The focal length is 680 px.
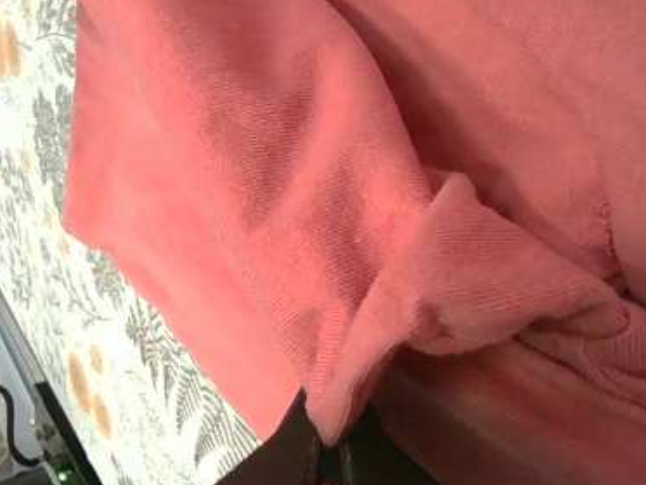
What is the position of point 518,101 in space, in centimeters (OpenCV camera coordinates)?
(3.3, -2.4, 11.7)

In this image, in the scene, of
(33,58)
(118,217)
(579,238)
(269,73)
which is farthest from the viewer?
(33,58)

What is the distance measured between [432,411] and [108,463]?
0.345 meters

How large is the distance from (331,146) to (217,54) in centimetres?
2.9

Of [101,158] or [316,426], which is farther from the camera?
[101,158]

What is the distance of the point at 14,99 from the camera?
1.398 ft

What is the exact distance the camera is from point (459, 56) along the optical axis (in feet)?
0.412

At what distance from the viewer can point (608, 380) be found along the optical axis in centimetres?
9.9

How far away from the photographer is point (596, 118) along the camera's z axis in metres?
0.104

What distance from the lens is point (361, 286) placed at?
11.2 centimetres

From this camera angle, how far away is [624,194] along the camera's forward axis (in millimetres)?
101

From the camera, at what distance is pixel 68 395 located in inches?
18.14

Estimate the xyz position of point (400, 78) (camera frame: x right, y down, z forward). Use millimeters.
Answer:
(15, -32, 135)

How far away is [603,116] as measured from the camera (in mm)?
103

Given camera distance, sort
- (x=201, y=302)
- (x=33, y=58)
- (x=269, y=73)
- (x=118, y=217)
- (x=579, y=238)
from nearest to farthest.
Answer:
(x=579, y=238)
(x=269, y=73)
(x=201, y=302)
(x=118, y=217)
(x=33, y=58)

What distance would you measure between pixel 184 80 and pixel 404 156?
0.145ft

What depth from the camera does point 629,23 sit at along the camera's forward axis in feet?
0.325

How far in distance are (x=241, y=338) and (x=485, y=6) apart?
116 mm

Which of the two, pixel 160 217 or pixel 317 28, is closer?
pixel 317 28

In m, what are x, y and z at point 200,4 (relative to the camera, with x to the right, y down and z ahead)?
(-0.024, -0.046, 0.136)

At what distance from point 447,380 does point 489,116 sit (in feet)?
0.153

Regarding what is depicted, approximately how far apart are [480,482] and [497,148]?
0.189 ft

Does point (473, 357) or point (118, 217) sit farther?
point (118, 217)
